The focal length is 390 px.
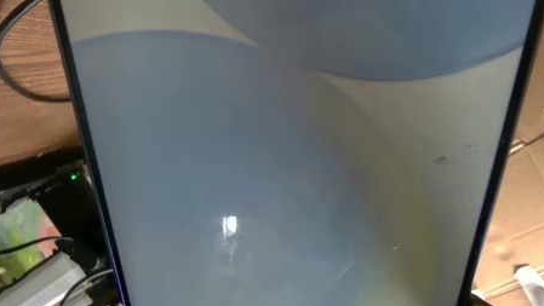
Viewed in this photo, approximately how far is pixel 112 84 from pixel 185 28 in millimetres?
16

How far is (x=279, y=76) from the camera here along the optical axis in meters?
0.065

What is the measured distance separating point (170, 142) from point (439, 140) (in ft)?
0.154

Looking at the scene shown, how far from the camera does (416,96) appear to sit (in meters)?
0.064

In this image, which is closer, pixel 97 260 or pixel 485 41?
pixel 485 41

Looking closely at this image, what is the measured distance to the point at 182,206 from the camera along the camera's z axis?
0.248 ft

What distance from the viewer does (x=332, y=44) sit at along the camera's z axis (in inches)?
2.44

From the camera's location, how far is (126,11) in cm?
6.3

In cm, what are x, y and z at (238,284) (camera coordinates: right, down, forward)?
(-0.7, 2.8, 8.2)

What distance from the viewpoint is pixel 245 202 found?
7.4 centimetres

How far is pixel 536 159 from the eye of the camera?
814 millimetres

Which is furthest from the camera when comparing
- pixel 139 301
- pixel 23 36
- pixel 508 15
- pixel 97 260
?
pixel 97 260

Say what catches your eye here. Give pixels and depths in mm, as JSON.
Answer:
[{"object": "phone", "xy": [297, 194], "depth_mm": 73}]

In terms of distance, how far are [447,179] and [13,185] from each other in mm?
492

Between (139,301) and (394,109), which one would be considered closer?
(394,109)

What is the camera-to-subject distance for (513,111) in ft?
0.207

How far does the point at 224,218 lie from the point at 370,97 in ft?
0.115

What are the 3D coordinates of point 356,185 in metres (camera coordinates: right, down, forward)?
(0.016, 0.006, 0.071)
